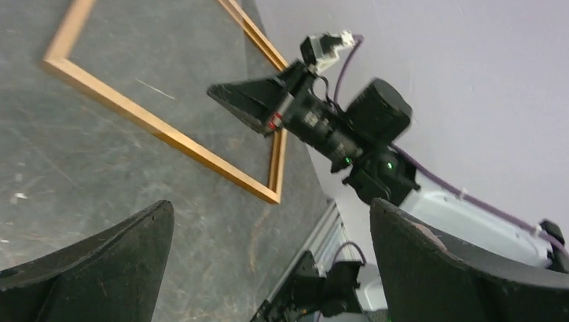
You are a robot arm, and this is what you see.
Prompt: How far back from pixel (188, 126) is pixel (545, 113) along the optical axis? Report lengths in m. Roughly is fine. Reply in plain English.
Response: It's 0.13 m farther away.

Prompt: Quick one: depth of pixel (388, 96)? Report lengths in m. Roughly is fine. Reply in plain English.
Response: Around 0.40 m.

Prompt: Let me know the depth of pixel (356, 319). Report lengths in m. Roughly is fine. Reply in plain English.
Response: Roughly 0.89 m.

Prompt: Which lies at a shorter distance from the camera: pixel (523, 98) or pixel (430, 184)? Reply in plain English.
Response: That would be pixel (430, 184).

Prompt: Between pixel (497, 126) and pixel (388, 96), what's the distance? Report lengths in m. Roughly is fine. Reply in plain English.
Response: Best guess: 0.41 m.

Prompt: How much distance separates the camera from pixel (497, 126)? Report lengths in m. Roughly is fine. Reply in plain English.
Response: I'd say 0.69 m.

